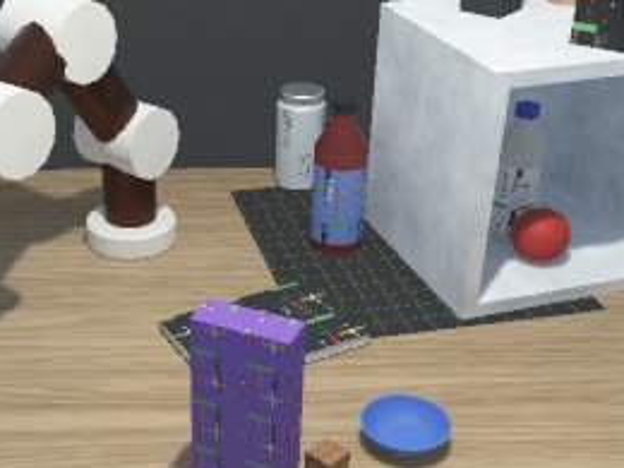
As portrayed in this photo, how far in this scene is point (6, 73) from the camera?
1022 millimetres

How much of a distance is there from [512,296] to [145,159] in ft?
1.56

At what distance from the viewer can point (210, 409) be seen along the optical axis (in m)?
0.89

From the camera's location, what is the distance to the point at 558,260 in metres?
1.31

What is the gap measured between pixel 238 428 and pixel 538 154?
0.59 m

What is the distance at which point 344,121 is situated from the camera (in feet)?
4.17

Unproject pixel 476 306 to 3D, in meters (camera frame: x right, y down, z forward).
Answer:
(0.192, 0.086, 1.207)

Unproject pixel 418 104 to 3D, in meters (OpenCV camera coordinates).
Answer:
(0.126, -0.154, 1.238)

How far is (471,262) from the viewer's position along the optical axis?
3.850 ft

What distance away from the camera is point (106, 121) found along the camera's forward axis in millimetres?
1208

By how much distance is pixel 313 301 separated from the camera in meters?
1.20

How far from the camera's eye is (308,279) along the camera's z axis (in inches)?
50.26

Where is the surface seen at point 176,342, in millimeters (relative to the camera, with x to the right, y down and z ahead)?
(-153, 121, 1123)

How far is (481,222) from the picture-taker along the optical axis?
115.1 cm
